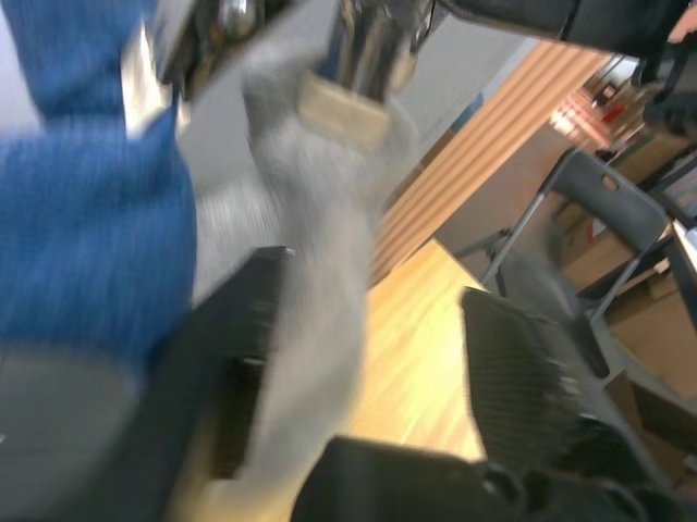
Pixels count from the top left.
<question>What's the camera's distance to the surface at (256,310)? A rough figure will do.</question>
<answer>0.07 meters</answer>
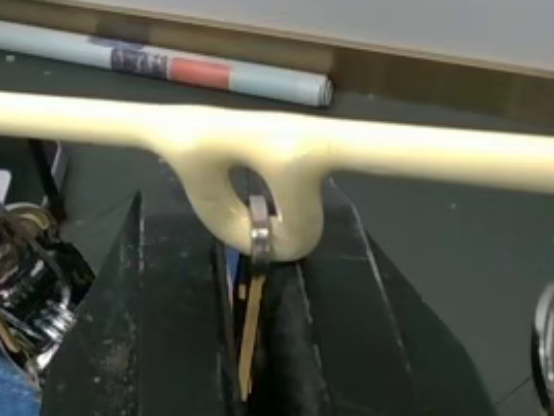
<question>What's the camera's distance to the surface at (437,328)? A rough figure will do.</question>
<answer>0.07 meters</answer>
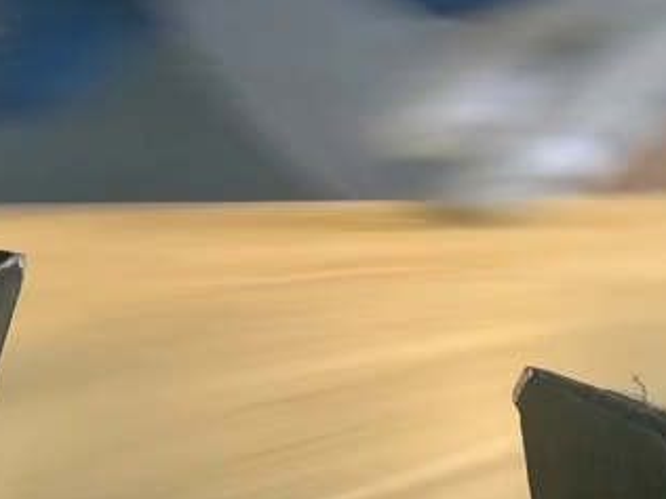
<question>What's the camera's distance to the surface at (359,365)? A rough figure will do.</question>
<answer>0.31 meters</answer>
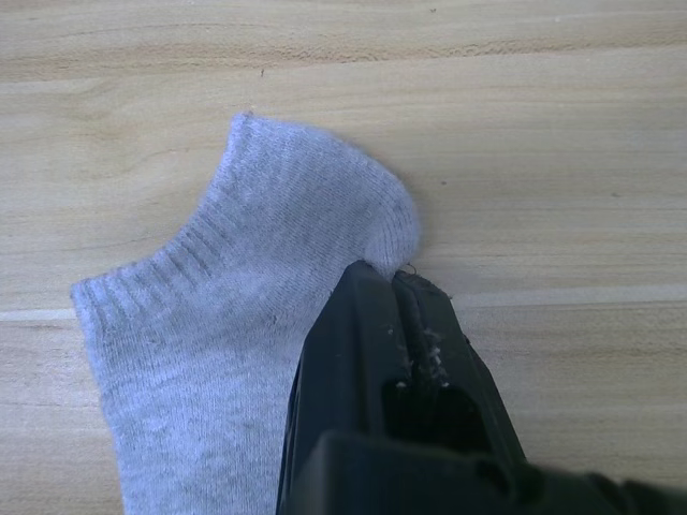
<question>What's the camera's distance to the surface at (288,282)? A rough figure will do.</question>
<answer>0.10 meters</answer>
